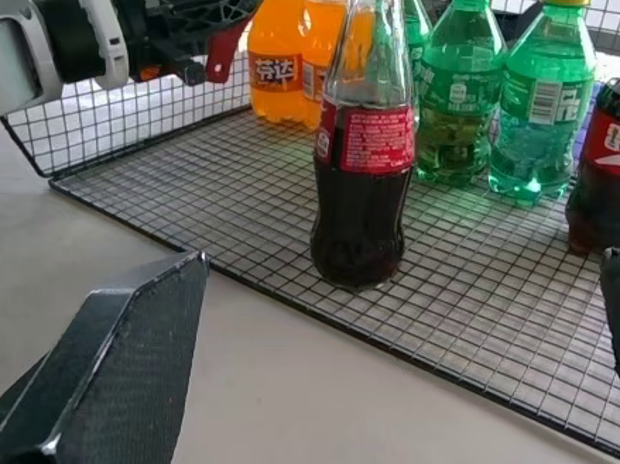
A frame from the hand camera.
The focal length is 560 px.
- Quick sanity check: point (314, 384) more than 10 cm out from the camera? Reply YES or NO.
- YES.
- In this picture, how far from the camera is point (201, 255)?
- 10.4 cm.
- The red bottle opener at (225, 51) closer than 21 cm to the lens? Reply YES or NO.
- NO.
- the depth at point (492, 203)?
- 40.9 cm.
- What is the depth value of point (144, 257)?
- 35.2 cm.
- Does point (449, 28) lie beyond 70 cm of the camera? Reply YES or NO.
- NO.
